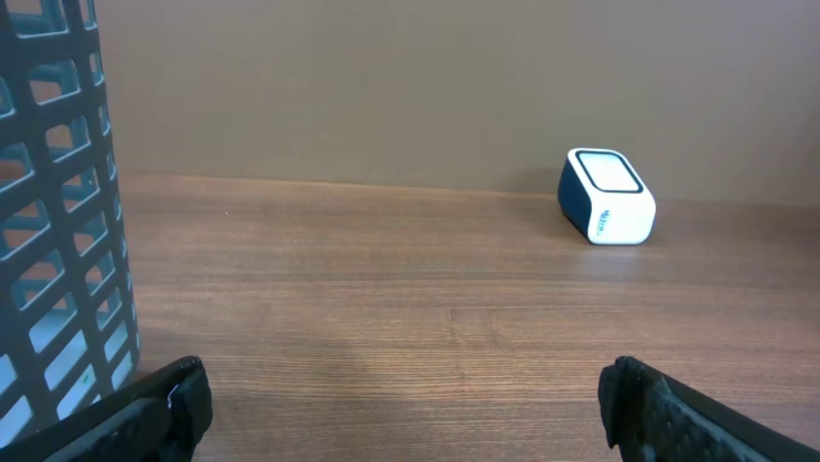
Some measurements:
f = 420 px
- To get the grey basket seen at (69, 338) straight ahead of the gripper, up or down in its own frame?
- Down
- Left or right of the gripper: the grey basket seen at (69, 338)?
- Left
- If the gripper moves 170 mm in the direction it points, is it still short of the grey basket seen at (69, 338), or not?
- No
